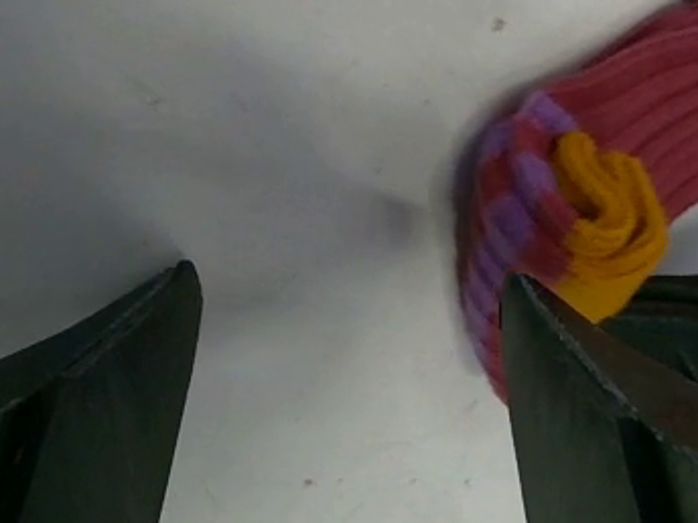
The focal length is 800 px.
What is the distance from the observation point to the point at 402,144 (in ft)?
0.55

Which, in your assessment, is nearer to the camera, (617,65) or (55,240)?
(55,240)

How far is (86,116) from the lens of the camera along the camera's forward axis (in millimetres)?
126

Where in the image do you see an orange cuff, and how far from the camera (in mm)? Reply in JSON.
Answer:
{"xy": [605, 232], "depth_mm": 167}

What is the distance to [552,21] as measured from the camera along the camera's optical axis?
6.85 inches

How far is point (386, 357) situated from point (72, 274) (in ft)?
0.30

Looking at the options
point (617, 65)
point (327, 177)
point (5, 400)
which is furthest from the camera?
point (617, 65)

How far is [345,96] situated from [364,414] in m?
0.10

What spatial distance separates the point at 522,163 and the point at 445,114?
0.02 m

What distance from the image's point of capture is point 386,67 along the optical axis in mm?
155

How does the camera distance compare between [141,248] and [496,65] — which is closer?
[141,248]

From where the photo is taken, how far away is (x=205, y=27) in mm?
129

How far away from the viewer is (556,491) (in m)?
0.10

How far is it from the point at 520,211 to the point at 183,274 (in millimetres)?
74

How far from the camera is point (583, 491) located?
0.09 m

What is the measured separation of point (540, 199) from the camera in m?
0.17

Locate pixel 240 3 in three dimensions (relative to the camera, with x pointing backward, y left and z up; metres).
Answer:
(-0.130, 0.018, 0.043)

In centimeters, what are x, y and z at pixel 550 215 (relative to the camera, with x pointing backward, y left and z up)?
(-16.9, -4.3, 1.0)
